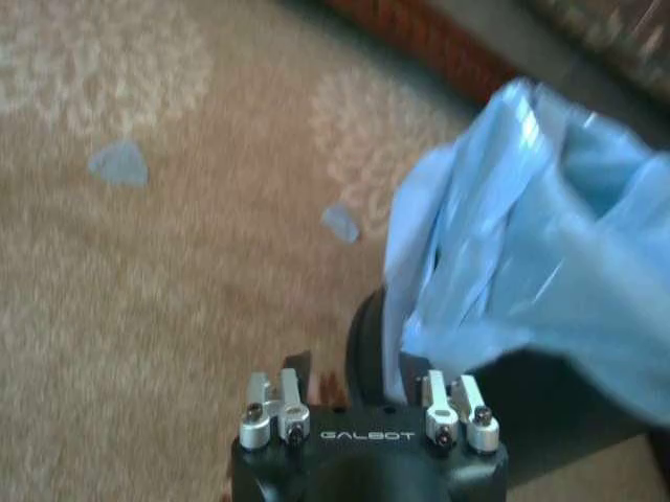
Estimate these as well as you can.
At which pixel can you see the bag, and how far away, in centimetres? [534, 231], 20.8 cm
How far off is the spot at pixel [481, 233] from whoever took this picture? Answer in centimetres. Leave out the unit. 21.7
